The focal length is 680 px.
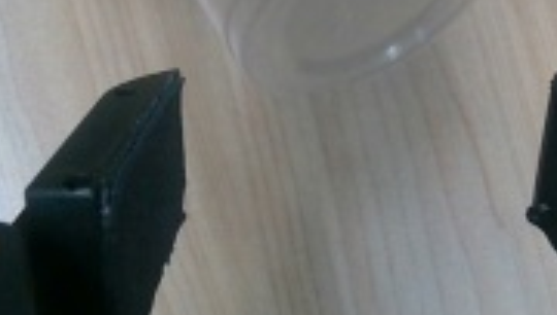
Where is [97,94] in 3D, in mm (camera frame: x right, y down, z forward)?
(-56, -20, 208)

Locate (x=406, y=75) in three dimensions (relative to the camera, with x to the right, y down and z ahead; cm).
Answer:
(4.4, -2.8, 22.7)

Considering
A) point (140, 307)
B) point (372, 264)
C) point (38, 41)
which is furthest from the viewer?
point (372, 264)

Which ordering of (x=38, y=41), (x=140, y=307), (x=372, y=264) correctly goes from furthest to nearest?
(x=372, y=264), (x=38, y=41), (x=140, y=307)

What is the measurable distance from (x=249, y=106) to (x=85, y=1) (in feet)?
0.199

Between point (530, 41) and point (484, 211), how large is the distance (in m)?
0.063

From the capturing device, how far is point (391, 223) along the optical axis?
0.752ft

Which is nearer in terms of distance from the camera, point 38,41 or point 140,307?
point 140,307

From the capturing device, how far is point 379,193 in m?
0.228

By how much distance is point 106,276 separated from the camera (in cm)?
7.2

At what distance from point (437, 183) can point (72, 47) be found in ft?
0.420

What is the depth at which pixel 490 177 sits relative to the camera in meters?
0.235

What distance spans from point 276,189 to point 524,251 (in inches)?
3.63

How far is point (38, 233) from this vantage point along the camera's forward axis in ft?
0.234

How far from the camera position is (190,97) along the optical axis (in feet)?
0.702

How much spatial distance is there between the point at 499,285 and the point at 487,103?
2.52 inches

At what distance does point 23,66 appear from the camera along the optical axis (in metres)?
0.204

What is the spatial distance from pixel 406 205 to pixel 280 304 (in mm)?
53

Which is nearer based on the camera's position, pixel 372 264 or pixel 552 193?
pixel 552 193

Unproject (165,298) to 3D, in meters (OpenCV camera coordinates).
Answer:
(-0.035, 0.043, 0.216)

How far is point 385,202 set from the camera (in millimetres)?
228

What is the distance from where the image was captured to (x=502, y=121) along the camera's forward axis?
23.5 cm

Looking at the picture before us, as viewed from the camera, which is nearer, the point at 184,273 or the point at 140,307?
the point at 140,307
